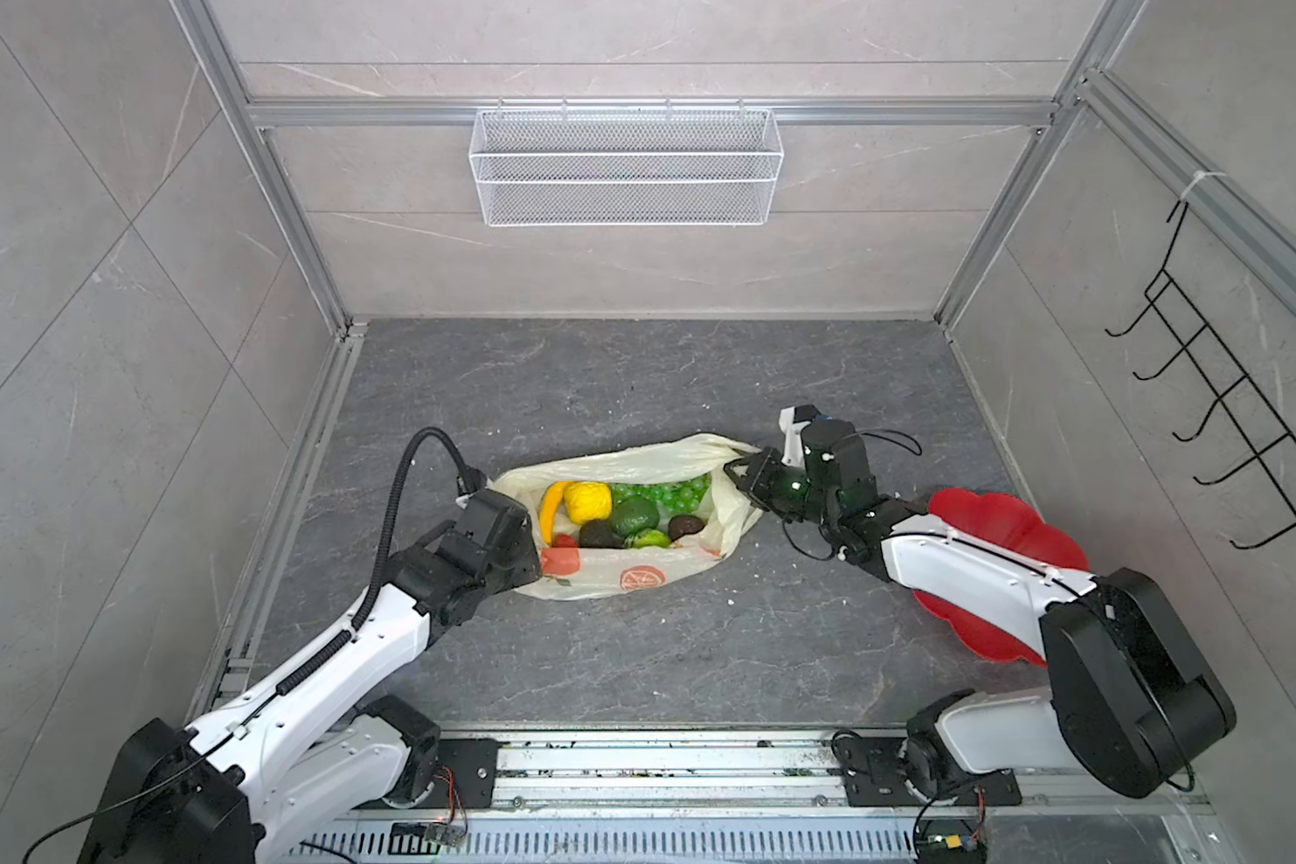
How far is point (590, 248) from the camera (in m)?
1.15
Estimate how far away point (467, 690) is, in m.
0.81
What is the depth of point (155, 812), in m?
0.43
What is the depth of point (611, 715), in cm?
79.5
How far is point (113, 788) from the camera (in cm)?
41.2
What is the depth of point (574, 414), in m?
1.09
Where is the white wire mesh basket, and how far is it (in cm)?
(672, 174), 90.2 cm
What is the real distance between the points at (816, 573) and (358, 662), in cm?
64.4
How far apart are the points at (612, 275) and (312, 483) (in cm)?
62.1
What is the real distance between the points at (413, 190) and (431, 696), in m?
0.76
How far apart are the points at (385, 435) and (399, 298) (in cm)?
30.3
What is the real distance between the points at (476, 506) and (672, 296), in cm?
69.6
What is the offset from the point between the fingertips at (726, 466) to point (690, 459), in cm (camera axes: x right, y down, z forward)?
-5.2, -1.2, -1.6
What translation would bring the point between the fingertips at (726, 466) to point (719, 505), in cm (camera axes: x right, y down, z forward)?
-1.8, 4.5, -4.9
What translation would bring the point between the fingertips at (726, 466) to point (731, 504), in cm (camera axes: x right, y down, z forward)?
-0.4, 4.2, -5.4
